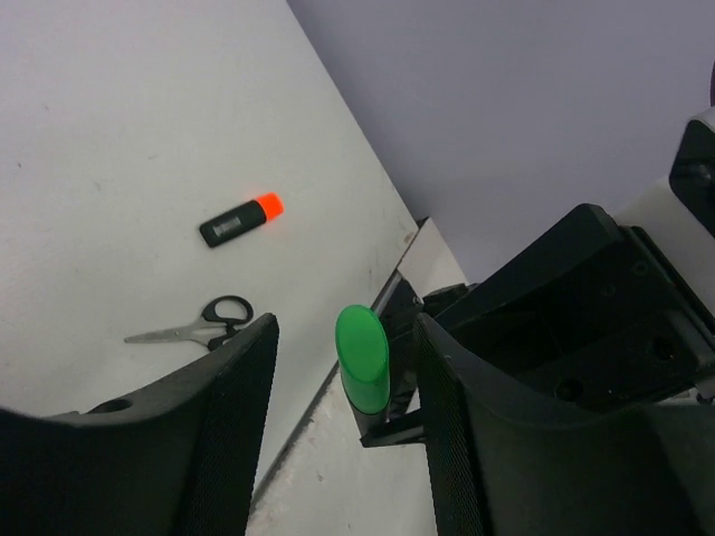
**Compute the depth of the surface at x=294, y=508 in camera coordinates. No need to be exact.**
About 37cm from the camera.

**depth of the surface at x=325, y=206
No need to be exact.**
The surface at x=325, y=206 sits about 57cm away.

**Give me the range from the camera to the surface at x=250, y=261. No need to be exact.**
Close to 44cm.

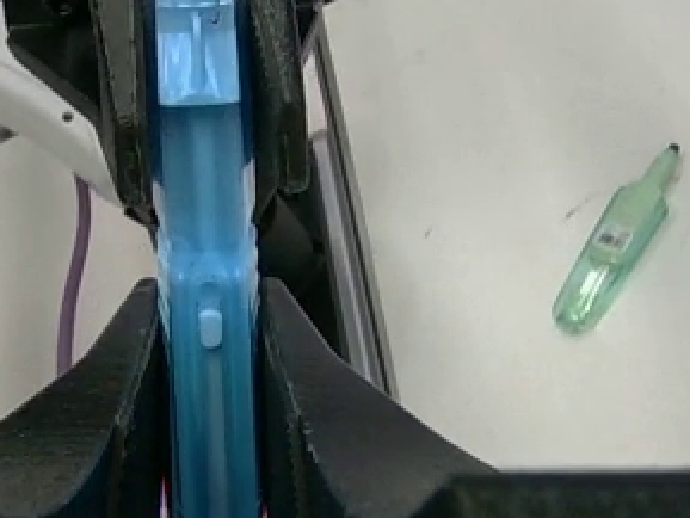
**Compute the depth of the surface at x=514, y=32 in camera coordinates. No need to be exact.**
About 62cm from the camera.

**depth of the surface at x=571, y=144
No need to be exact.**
The surface at x=571, y=144 sits about 55cm away.

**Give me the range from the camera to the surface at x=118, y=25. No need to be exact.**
Close to 11cm.

